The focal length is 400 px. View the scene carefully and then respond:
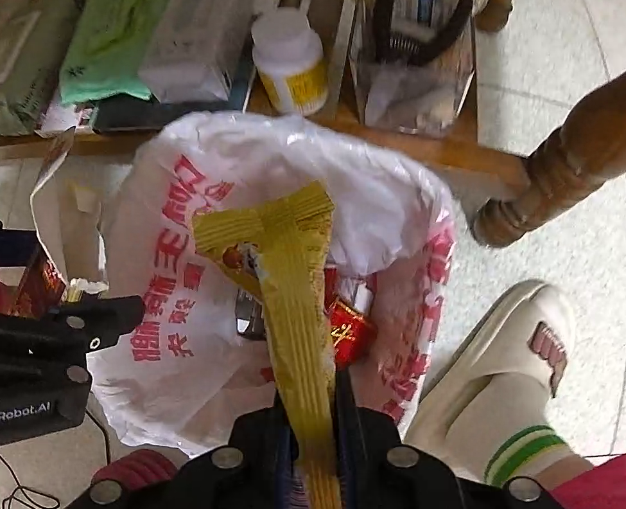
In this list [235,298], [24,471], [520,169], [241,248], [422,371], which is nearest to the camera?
[241,248]

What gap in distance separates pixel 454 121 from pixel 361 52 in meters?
0.085

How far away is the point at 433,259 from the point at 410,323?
0.175 feet

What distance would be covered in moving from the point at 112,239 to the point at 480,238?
0.382m

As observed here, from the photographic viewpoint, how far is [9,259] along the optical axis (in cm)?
14.7

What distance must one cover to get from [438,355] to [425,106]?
0.933ft

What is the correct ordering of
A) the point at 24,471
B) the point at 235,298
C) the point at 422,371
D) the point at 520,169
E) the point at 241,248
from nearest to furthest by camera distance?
the point at 241,248
the point at 422,371
the point at 520,169
the point at 235,298
the point at 24,471

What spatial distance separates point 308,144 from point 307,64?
2.33 inches

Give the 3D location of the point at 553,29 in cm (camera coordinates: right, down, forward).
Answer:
(39.9, -38.9, 49.6)

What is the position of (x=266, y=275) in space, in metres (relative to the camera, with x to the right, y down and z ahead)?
(-0.011, 0.005, 0.096)

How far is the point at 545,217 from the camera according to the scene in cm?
30.0

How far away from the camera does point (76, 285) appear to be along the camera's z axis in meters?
0.126

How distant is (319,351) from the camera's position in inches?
3.70

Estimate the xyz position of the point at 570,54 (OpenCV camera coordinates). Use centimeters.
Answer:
(41.6, -33.8, 48.5)

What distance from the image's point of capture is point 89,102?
31.9 centimetres

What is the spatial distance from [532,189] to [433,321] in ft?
0.499

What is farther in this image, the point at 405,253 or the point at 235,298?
the point at 235,298

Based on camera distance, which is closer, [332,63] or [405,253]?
[405,253]

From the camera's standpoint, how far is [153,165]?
10.62 inches

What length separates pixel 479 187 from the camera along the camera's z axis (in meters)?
0.308

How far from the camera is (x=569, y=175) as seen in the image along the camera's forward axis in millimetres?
235

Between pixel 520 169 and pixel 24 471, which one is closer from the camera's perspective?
pixel 520 169

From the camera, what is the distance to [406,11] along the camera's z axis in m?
0.238
